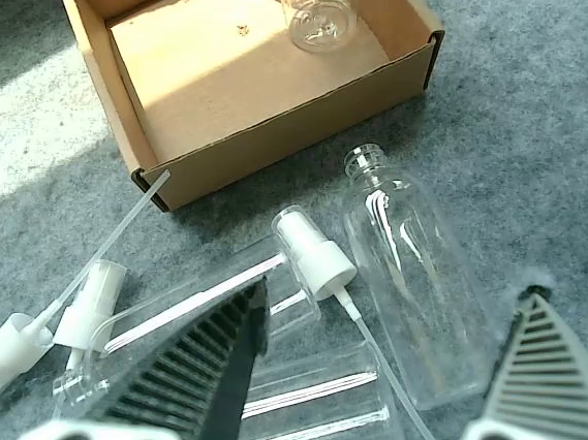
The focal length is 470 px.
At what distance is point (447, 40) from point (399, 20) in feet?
0.13

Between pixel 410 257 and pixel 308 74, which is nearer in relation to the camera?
pixel 410 257

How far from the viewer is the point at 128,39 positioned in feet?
0.94

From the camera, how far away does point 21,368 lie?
203 millimetres

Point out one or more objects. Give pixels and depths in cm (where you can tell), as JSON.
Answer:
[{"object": "topless clear bottle", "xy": [409, 288]}, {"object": "box", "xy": [291, 133], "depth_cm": 22.1}]

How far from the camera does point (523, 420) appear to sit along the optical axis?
0.263ft

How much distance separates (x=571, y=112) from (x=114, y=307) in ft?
0.78

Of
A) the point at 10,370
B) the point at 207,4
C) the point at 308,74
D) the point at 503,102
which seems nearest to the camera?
the point at 10,370

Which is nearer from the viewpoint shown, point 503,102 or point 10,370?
point 10,370

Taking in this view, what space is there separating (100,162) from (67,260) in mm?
57

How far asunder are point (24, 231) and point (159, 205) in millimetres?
83

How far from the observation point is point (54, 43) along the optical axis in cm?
29.4

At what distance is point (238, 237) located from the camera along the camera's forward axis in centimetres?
22.8

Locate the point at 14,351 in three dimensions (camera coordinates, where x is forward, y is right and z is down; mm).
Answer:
(200, -122, 57)

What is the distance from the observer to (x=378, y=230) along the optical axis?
0.22 m

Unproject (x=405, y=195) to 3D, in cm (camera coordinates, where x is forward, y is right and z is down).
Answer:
(22.6, 5.4, -1.2)

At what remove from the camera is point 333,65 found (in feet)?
0.85

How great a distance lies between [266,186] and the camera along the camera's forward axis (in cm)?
23.7
